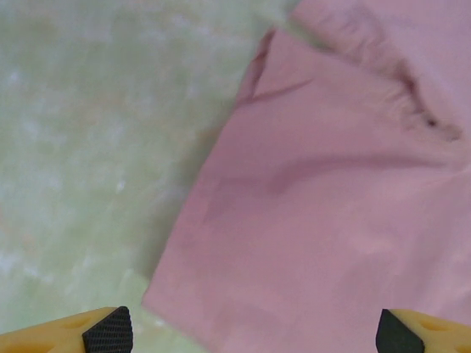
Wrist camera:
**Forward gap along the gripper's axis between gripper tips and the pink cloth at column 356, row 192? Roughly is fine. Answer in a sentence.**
The forward offset of the pink cloth at column 356, row 192 from the gripper's fingertips along the tool axis is 20 centimeters.

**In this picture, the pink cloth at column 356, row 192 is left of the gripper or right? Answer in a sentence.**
Relative to the end effector, the pink cloth at column 356, row 192 falls on the right.

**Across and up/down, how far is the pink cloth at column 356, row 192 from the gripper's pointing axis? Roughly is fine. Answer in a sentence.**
The gripper should go 9 centimeters to the right and 7 centimeters down.

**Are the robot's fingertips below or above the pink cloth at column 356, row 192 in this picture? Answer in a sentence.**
The robot's fingertips appear below the pink cloth at column 356, row 192 in the picture.

